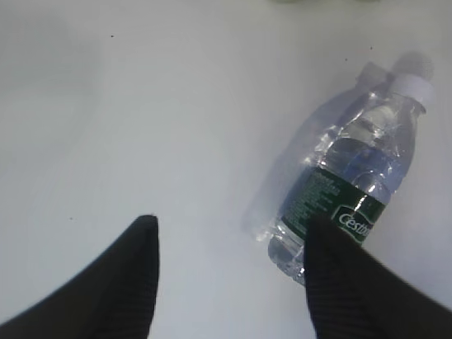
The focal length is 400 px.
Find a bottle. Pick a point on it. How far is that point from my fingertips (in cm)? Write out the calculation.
Where the fingertips would meet: pixel (231, 243), depth ≈ 12.0 cm
Bottle: pixel (360, 164), depth ≈ 29.6 cm
Forward = object depth − fingertip depth = 29.6 − 12.0 = 17.6 cm
Right of the fingertips ≈ 9.6 cm
Down from the fingertips ≈ -1.1 cm
Straight-line distance = √(forward² + right² + down²) = √(17.6² + 9.6² + (-1.1)²) = 20.1 cm
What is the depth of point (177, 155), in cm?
35.3
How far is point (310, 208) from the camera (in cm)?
30.1
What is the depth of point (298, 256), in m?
0.301
